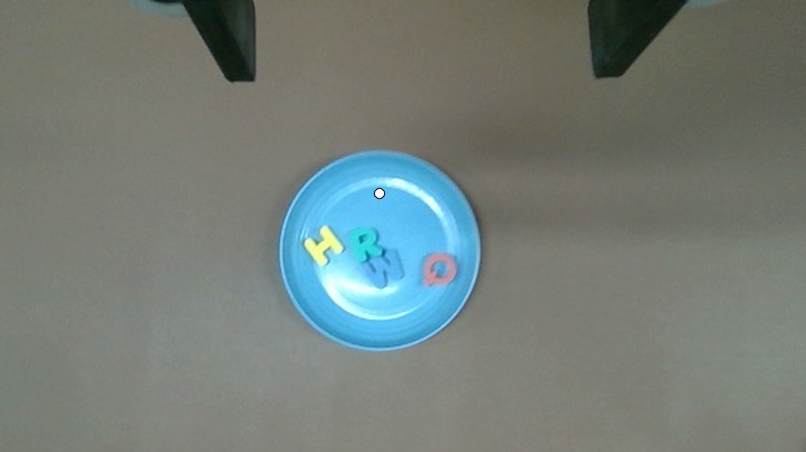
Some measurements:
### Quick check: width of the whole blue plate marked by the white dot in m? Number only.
0.200

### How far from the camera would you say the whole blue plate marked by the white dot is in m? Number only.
0.582

